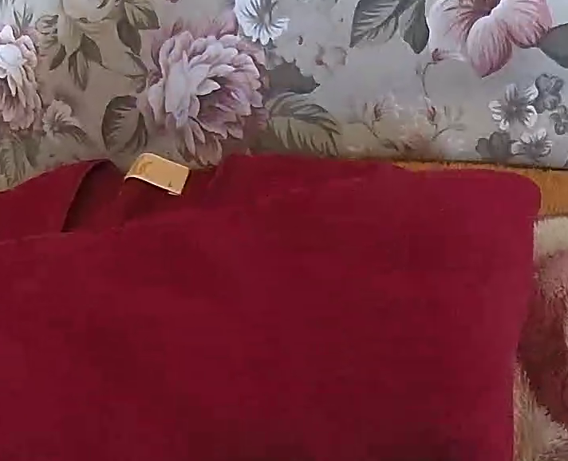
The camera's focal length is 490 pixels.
Seen from the camera, the spot at (345, 287) lies at a depth of 0.141m.
Along the optical axis, the spot at (100, 198) lies beyond the spot at (441, 239) by 0.135m.
The direct distance between the spot at (211, 399) and the spot at (358, 290) works out to 0.052m.
In terms of distance to the camera, between the spot at (191, 178) and the spot at (358, 290) the larger belongs to the spot at (191, 178).
The spot at (554, 74) is at a depth of 0.202m.
As the crow flies, the spot at (554, 74) to the spot at (345, 287) is 0.156m.
The estimated depth of the spot at (211, 399) from the camera is 0.130m.
